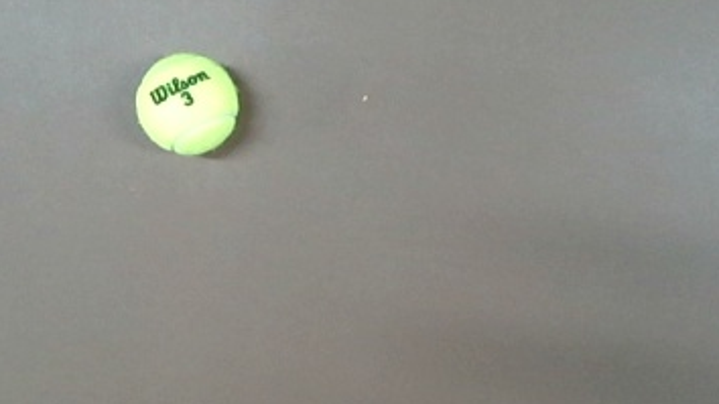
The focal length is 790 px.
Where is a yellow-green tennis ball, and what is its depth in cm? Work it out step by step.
Position in the image: (187, 98)
Endpoints: (137, 103), (238, 103)
Size in the image = 238 - 137 = 101 px
Physical size ≈ 6.7 cm
Distance from the camera = focal length × physical size / size in the image = 790 × 6.7 / 101 = 52.4 cm
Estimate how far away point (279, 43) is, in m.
0.567
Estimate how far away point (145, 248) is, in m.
0.591
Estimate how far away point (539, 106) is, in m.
0.566
